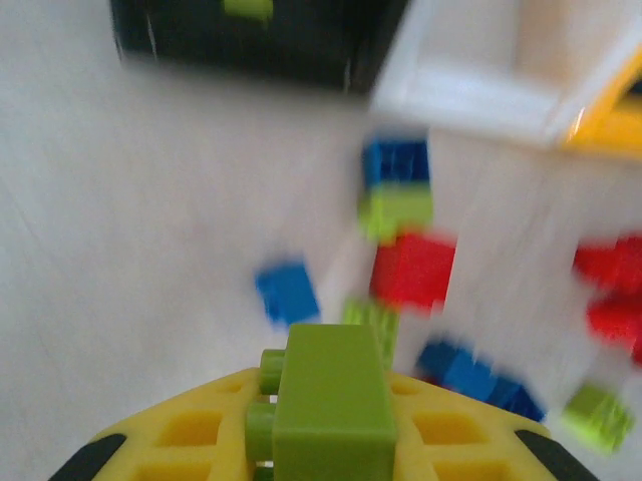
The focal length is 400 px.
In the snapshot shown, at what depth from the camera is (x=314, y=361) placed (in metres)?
0.081

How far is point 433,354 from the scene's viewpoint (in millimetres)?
232

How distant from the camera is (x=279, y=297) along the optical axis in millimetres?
188

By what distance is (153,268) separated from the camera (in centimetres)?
20.3

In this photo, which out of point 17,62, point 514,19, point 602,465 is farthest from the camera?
point 602,465

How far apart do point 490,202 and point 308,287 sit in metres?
0.141

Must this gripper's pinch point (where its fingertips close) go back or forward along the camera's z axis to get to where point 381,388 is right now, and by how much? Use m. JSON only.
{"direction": "back", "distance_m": 0.019}

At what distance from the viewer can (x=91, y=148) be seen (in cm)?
19.5

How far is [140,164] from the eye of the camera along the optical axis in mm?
201

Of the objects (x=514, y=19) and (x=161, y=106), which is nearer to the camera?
(x=161, y=106)

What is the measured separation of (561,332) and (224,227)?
238mm

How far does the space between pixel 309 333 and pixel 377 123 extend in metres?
0.174

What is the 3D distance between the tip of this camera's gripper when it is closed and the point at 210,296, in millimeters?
131

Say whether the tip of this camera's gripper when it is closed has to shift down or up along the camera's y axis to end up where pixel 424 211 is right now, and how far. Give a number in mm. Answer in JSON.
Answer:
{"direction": "up", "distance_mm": 51}

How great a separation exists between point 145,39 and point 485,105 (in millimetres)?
171

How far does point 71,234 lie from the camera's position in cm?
19.3

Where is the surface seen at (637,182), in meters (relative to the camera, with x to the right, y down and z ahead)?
(0.238, -0.044, 0.288)

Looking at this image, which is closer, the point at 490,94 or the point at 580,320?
the point at 490,94

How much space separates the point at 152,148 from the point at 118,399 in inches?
5.10

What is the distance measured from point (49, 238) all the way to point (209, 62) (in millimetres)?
115

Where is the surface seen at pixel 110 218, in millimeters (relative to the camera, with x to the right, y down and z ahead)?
(-103, -12, 198)

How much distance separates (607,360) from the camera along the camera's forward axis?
28.2cm

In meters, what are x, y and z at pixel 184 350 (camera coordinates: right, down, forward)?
(-0.069, 0.057, 0.207)

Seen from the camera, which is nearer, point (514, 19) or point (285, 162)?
point (285, 162)

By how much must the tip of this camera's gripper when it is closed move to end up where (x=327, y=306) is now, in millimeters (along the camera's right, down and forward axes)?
(6, 2, 135)

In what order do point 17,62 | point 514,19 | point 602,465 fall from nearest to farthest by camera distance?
point 17,62 → point 514,19 → point 602,465

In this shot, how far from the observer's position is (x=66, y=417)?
0.193m
